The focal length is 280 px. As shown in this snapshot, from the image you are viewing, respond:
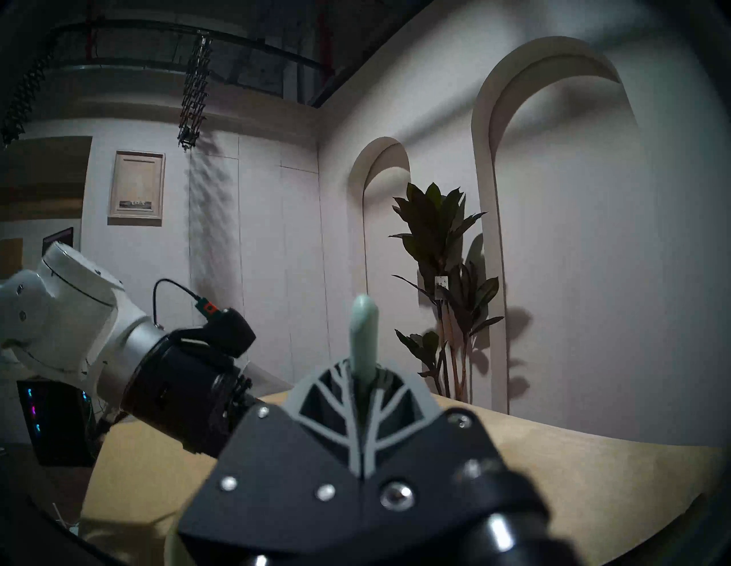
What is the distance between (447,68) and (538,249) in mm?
1249

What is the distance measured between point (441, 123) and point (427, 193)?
0.651 m

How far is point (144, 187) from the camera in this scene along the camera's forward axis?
1877 millimetres

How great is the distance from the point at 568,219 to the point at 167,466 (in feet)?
5.541

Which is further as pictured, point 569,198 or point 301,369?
point 301,369

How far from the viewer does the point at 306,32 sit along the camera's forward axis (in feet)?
8.534

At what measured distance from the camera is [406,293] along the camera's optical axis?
215.9 centimetres

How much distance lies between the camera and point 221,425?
0.187 metres

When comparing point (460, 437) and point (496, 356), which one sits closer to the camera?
point (460, 437)

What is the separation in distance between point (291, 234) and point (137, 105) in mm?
1688

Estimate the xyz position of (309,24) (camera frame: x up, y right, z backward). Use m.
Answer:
(2.747, -0.547, -2.499)

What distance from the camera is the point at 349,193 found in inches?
98.49

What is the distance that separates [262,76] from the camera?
302.8 centimetres

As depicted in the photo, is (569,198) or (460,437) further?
(569,198)

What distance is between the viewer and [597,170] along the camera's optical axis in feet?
3.684

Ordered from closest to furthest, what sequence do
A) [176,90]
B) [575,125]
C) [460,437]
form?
[460,437] → [575,125] → [176,90]

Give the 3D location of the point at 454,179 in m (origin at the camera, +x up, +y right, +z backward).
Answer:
(0.608, 0.545, -1.584)

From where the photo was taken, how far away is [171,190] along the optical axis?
1.997 metres

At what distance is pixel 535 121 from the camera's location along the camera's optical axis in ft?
4.414

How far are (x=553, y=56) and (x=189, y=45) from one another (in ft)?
11.369

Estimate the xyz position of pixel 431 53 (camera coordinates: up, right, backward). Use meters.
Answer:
(1.541, 0.470, -1.649)

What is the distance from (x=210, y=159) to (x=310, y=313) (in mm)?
1596

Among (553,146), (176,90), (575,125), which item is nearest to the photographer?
(575,125)
